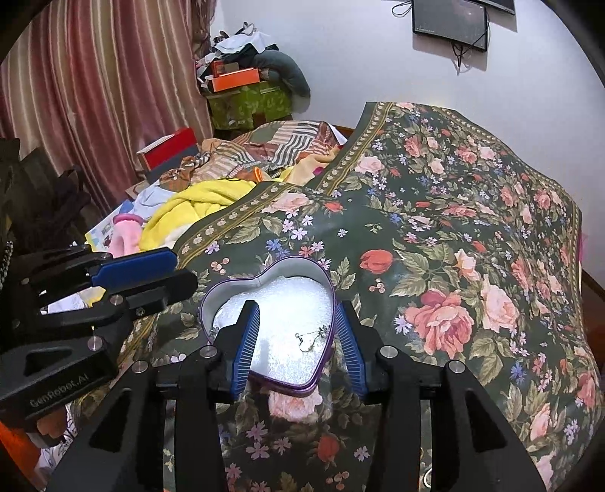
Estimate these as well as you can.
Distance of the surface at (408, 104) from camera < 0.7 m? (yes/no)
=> Yes.
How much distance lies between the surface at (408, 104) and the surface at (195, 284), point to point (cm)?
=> My estimate is 64.5 cm.
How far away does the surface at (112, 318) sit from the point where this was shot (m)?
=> Roughly 0.074 m from the viewpoint.
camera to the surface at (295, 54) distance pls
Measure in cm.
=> Looks like 115.3 cm.
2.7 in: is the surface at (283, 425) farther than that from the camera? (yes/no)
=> Yes.
